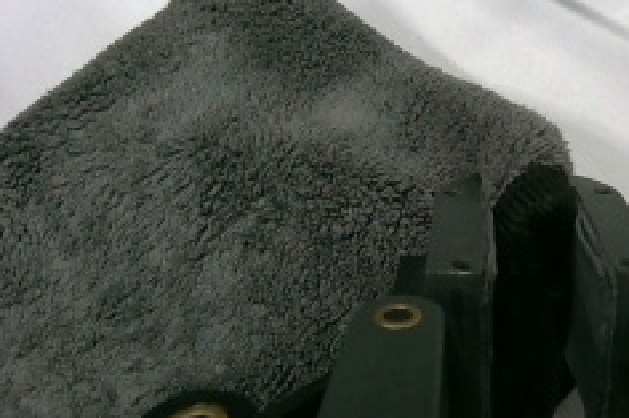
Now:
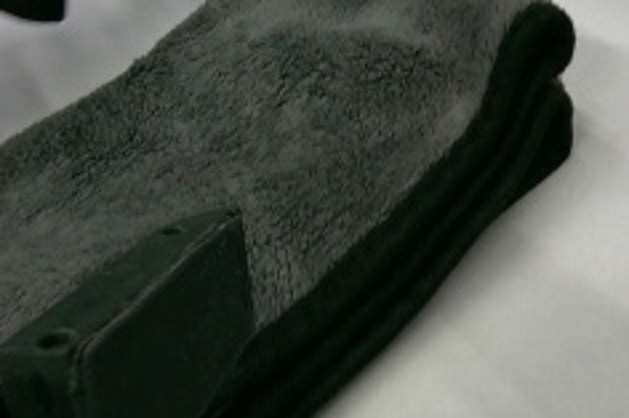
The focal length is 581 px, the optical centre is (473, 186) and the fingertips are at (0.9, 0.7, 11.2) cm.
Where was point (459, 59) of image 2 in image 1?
[462, 212]
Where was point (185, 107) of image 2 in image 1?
[64, 236]
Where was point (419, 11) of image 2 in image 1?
[404, 113]
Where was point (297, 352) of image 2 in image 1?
out of view
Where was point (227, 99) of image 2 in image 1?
[125, 236]
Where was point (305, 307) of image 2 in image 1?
out of view
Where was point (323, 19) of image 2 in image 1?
[267, 109]
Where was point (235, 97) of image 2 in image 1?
[136, 234]
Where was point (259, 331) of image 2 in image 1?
out of view
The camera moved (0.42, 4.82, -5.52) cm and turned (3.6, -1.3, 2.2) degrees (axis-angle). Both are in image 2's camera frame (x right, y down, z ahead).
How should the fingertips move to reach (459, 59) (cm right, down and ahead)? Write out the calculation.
In image 1: (462, 212)
Lens distortion: small
Corrected for the turn = (462, 212) rotated by (-3.6, 1.3, -2.2) degrees = (477, 249)
Parallax in y = 249 - 59 = 190 px
Pixels from centre = 249 - 186 = 63 px
Depth = (focal length * move down - pixels from centre * move ahead) / parallax = (581 * 4.82 - 63 * (-5.52)) / 190 = (2800.42 - (-347.76)) / 190 = 3148.18 / 190 = 16.6 cm
Right of the camera = (x - centre x) * depth / focal length = (459 - 473) * 16.6 / 581 = -0.4 cm
Down from the camera = (y - centre y) * depth / focal length = (59 - 186) * 16.6 / 581 = -3.6 cm
From the fingertips = (right, down, depth) - fingertips = (-0.4, -3.6, 16.6) - (0.9, 0.7, 11.2) = (-1.3, -4.3, 5.4) cm
Between the fingers? no
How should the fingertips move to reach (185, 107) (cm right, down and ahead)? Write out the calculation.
In image 1: (64, 236)
Lens distortion: small
Corrected for the turn = (64, 236) rotated by (-3.6, 1.3, -2.2) degrees = (83, 287)
Parallax in y = 287 - 107 = 180 px
Pixels from centre = 287 - 186 = 101 px
Depth = (focal length * move down - pixels from centre * move ahead) / parallax = (581 * 4.82 - 101 * (-5.52)) / 180 = (2800.42 - (-557.52)) / 180 = 3357.94 / 180 = 18.7 cm
Right of the camera = (x - centre x) * depth / focal length = (185 - 473) * 18.7 / 581 = -9.3 cm
Down from the camera = (y - centre y) * depth / focal length = (107 - 186) * 18.7 / 581 = -2.5 cm
From the fingertips = (right, down, depth) - fingertips = (-9.3, -2.5, 18.7) - (0.9, 0.7, 11.2) = (-10.2, -3.2, 7.5) cm
Between the fingers? no
